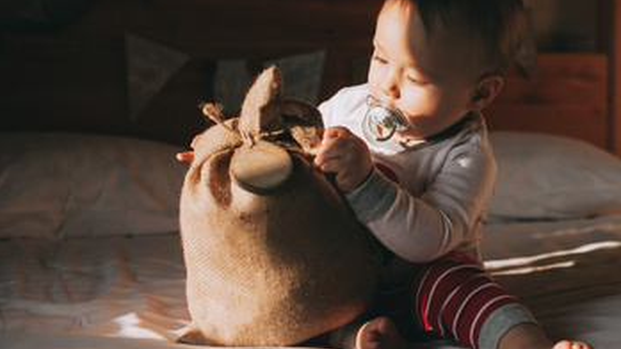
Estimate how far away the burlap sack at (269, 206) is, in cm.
83.2
